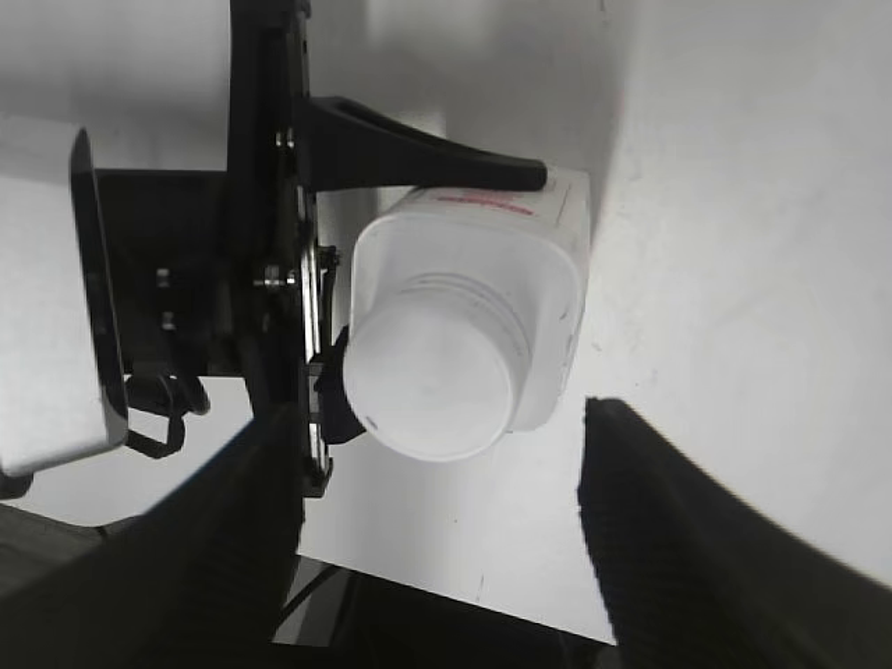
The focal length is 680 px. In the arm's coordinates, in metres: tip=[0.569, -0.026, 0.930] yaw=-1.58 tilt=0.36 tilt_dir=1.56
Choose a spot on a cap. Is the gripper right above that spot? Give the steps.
Cap: pixel (429, 381)
Going straight down, the gripper lands at: (490, 370)
Error right in the image ≈ -0.013 m
Error up in the image ≈ -0.004 m
Image right, in the arm's axes = (cos(yaw), sin(yaw)) = (cos(-1.58), sin(-1.58)) = (-0.009, -1.000)
Image up, in the arm's axes = (-sin(yaw), cos(yaw)) = (1.000, -0.009)
Move = error right × image right + error up × image up = -0.013 × (-0.009, -1.000) + (-0.004) × (1.000, -0.009) = (-0.004, 0.013) m
New position = tip + move = (0.569, -0.026) + (-0.004, 0.013) = (0.565, -0.013) m
Distance to move = √((-0.004)² + 0.013²) = 0.014 m
Lined up (within 0.02 m)? 0.014 < 0.02, so yes
